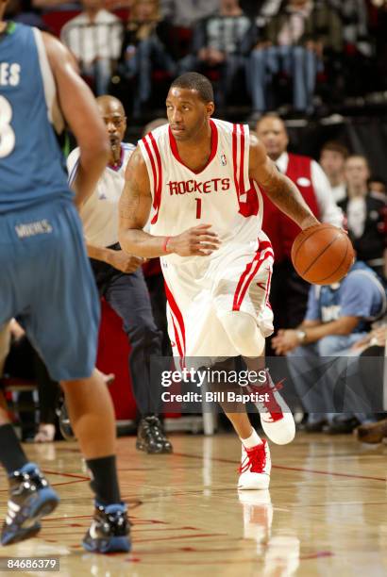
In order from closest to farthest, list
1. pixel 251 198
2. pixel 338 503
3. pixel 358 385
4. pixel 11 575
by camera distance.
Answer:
pixel 11 575, pixel 338 503, pixel 251 198, pixel 358 385

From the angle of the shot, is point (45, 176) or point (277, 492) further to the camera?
point (277, 492)

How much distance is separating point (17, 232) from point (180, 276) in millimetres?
4335

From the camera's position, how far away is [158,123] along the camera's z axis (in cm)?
1551

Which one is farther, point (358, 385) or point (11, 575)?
point (358, 385)

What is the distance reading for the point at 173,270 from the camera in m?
10.5

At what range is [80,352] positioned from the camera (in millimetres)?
6254

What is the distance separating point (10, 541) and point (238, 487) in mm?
3772

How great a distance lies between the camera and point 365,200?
17875 millimetres

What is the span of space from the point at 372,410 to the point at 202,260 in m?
5.08

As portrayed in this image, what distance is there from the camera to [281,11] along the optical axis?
23.2 m

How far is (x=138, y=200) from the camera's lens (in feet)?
32.3

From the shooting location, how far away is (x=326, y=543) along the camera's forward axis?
6859 millimetres

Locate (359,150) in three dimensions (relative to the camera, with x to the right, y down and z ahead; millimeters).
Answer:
(1735, -1448, 21266)

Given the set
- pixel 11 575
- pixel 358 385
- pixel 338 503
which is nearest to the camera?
pixel 11 575

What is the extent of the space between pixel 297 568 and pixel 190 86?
437 centimetres

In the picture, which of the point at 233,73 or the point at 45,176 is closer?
the point at 45,176

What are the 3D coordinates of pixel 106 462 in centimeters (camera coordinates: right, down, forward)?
(-28, 55, 642)

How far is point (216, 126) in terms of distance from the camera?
10.2 metres

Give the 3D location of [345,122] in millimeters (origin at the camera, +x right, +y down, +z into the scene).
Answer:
(1589, -1737, 21172)

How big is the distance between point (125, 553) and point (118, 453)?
7.55m

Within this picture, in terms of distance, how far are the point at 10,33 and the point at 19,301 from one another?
821 mm

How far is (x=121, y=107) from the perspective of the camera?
1294 cm
